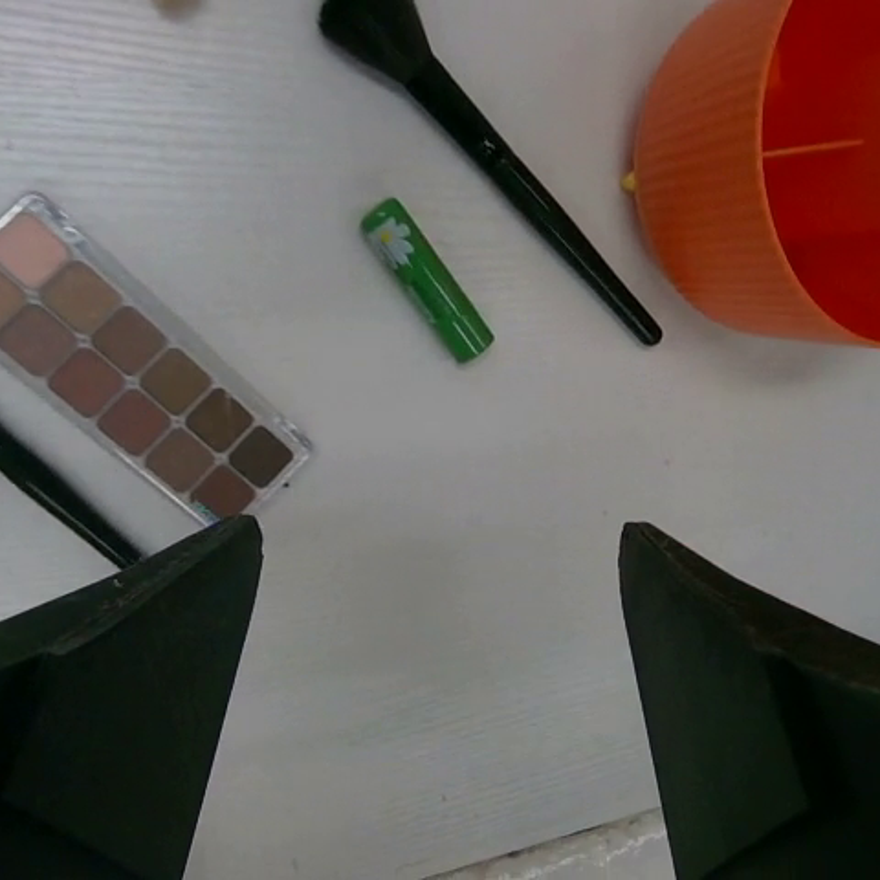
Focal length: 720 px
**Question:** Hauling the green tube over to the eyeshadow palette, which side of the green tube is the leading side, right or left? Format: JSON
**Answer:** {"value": "left"}

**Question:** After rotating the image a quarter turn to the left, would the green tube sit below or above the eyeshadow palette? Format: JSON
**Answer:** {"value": "above"}

